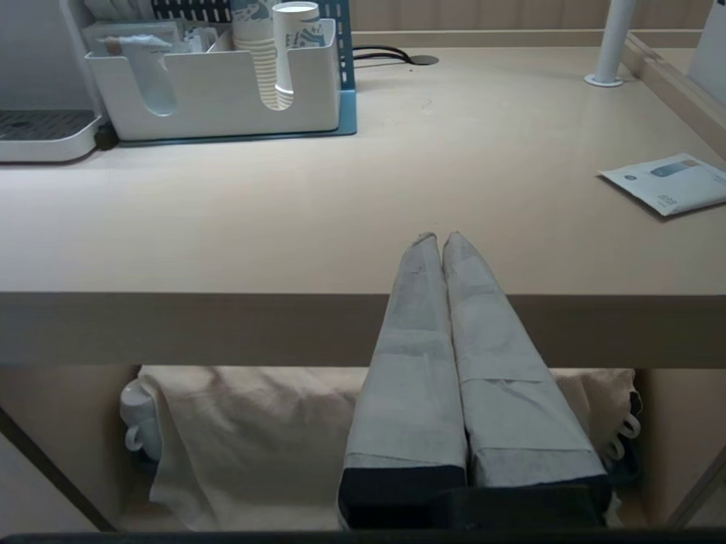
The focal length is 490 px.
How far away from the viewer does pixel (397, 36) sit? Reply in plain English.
Pixel (397, 36) sits about 90.2 cm away.
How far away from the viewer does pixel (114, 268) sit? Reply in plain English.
Pixel (114, 268) sits about 43.7 cm away.
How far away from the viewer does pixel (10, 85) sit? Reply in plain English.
Pixel (10, 85) sits about 64.7 cm away.
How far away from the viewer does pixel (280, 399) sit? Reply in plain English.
Pixel (280, 399) sits about 71.9 cm away.
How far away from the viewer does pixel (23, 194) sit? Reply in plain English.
Pixel (23, 194) sits about 55.1 cm away.
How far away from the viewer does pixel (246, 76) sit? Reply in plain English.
Pixel (246, 76) sits about 58.2 cm away.
